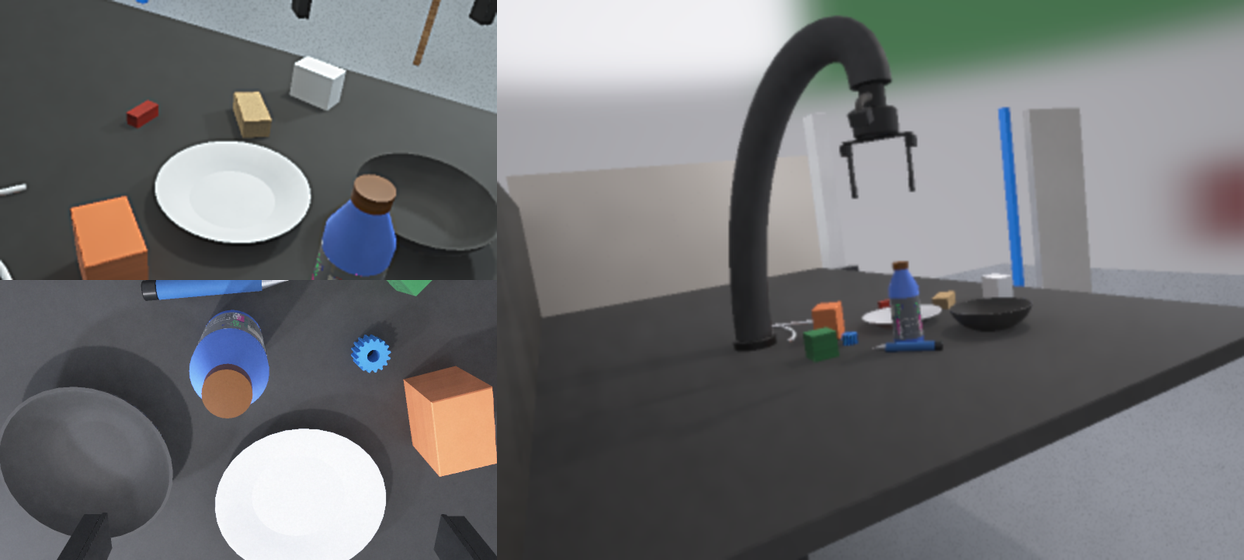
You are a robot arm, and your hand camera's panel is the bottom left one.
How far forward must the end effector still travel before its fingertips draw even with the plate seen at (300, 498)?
27 cm.
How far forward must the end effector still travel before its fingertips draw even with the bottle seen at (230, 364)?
14 cm.
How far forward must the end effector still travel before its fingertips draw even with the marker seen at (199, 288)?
26 cm.
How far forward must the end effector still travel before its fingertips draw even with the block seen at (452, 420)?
21 cm.
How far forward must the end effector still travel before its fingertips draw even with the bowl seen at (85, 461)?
27 cm.
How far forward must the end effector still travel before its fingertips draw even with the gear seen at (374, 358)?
27 cm.
